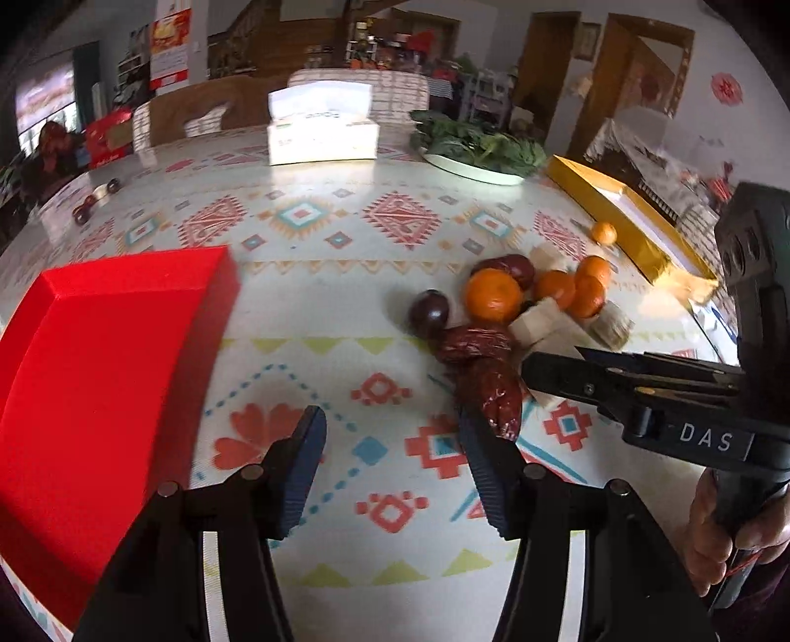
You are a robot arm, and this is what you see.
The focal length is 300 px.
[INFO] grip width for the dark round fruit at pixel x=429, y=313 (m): 0.021
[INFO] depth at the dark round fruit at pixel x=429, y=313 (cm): 16.1
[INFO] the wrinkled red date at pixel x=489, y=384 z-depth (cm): 13.1
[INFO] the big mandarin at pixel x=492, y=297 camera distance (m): 0.168
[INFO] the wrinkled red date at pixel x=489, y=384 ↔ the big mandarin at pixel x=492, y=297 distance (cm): 5.9
